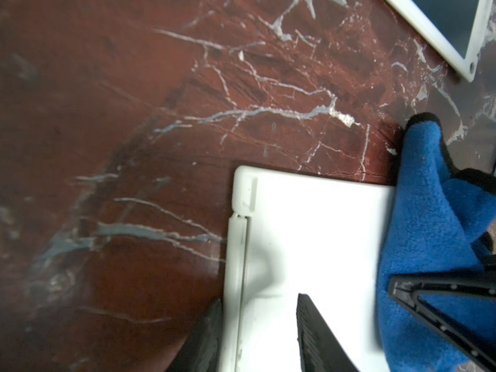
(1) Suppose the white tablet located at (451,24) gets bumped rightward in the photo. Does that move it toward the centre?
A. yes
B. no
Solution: B. no
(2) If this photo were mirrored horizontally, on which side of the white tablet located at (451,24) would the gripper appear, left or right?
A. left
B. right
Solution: B. right
